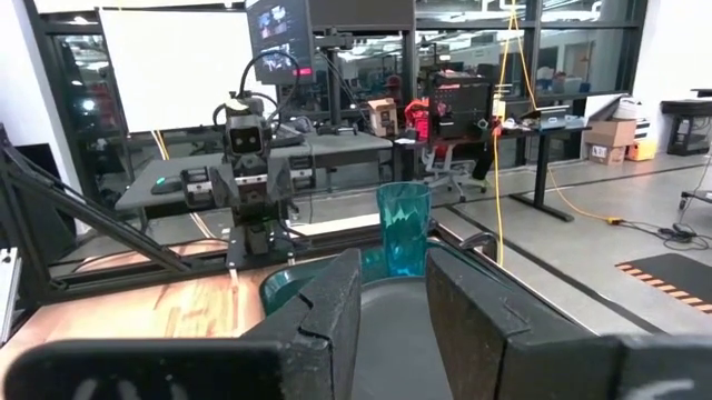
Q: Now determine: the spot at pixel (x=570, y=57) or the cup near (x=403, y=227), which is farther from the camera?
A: spot at pixel (x=570, y=57)
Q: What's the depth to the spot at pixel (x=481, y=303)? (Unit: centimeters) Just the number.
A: 6.9
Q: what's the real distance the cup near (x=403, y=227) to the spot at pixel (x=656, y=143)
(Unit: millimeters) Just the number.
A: 4893
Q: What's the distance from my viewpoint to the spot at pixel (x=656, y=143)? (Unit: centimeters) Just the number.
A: 411.7
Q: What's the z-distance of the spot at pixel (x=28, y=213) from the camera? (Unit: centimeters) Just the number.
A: 56.3
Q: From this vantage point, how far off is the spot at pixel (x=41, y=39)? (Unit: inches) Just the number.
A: 114.7
